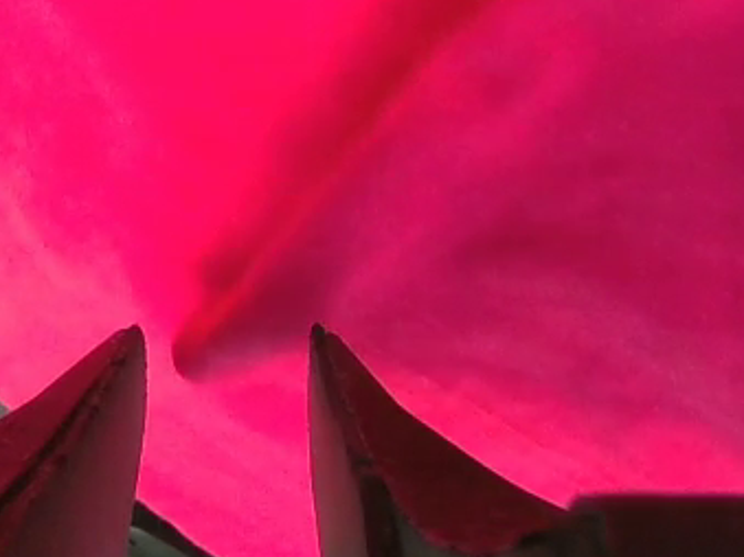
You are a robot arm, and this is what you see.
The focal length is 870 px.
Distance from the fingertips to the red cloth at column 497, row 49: 7.1 centimetres.
